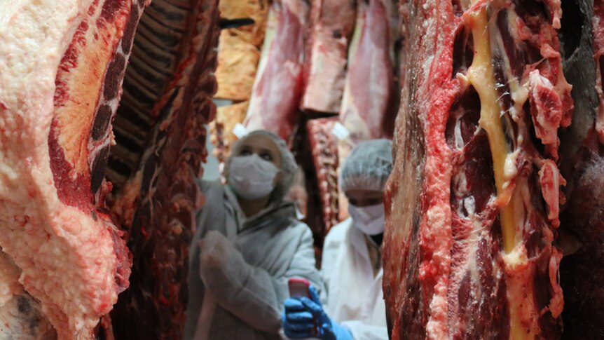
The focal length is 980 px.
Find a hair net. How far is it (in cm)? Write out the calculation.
Position in the image: (284, 162)
Edges: (247, 134), (292, 184)
Size in the image = √((292 − 247)² + (184 − 134)²) = 67 px
Physical size ≈ 21.3 cm
Depth = focal length × physical size ÷ size in the image = 980 × 21.3 ÷ 67 = 311.6 cm
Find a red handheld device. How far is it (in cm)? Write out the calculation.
Position in the image: (300, 292)
Edges: (294, 277), (316, 334)
Size in the image = √((316 − 294)² + (334 − 277)²) = 61 px
Physical size ≈ 15.5 cm
Depth = focal length × physical size ÷ size in the image = 980 × 15.5 ÷ 61 = 249.0 cm
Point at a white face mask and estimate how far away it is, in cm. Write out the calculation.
Position in the image: (251, 176)
Edges: (228, 169), (274, 184)
Size in the image = √((274 − 228)² + (184 − 169)²) = 48 px
Physical size ≈ 14.7 cm
Depth = focal length × physical size ÷ size in the image = 980 × 14.7 ÷ 48 = 300.1 cm
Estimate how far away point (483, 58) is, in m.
1.80
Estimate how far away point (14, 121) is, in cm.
168.4
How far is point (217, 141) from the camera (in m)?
3.86
